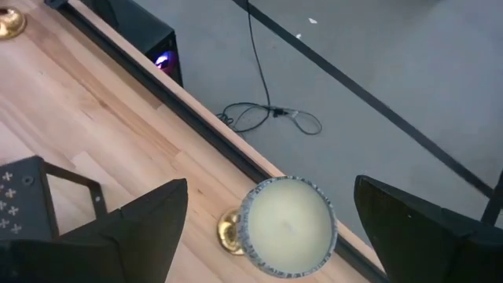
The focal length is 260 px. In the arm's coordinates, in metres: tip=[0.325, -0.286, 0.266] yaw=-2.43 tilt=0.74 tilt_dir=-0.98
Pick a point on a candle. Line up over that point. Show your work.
Candle: pixel (287, 230)
Spot straight below the gripper: (257, 203)
Gap right in the picture ≈ 0.018 m
Gap up in the picture ≈ -0.016 m
Picture right, in the arm's axes = (cos(yaw), sin(yaw)) = (cos(-2.43), sin(-2.43)) = (-0.757, -0.653)
Picture up, in the arm's axes = (-sin(yaw), cos(yaw)) = (0.653, -0.757)
Move = gap right × picture right + gap up × picture up = 0.018 × (-0.757, -0.653) + (-0.016) × (0.653, -0.757) = (-0.024, 0.000) m
New position = tip + move = (0.325, -0.286) + (-0.024, 0.000) = (0.301, -0.286) m
Length of the move = √((-0.024)² + 0.000²) = 0.024 m
Lined up to begin with (within 0.02 m)? 0.024 ≥ 0.02, so no
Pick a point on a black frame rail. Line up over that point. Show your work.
Black frame rail: pixel (350, 254)
Spot straight below the gripper: (257, 203)
Gap right in the picture ≈ 0.166 m
Gap up in the picture ≈ -0.036 m
Picture right, in the arm's axes = (cos(yaw), sin(yaw)) = (cos(-2.43), sin(-2.43)) = (-0.757, -0.653)
Picture up, in the arm's axes = (-sin(yaw), cos(yaw)) = (0.653, -0.757)
Move = gap right × picture right + gap up × picture up = 0.166 × (-0.757, -0.653) + (-0.036) × (0.653, -0.757) = (-0.149, -0.081) m
New position = tip + move = (0.325, -0.286) + (-0.149, -0.081) = (0.176, -0.367) m
Length of the move = √((-0.149)² + (-0.081)²) = 0.170 m
Lined up to begin with (within 0.02 m)? 0.170 ≥ 0.02, so no
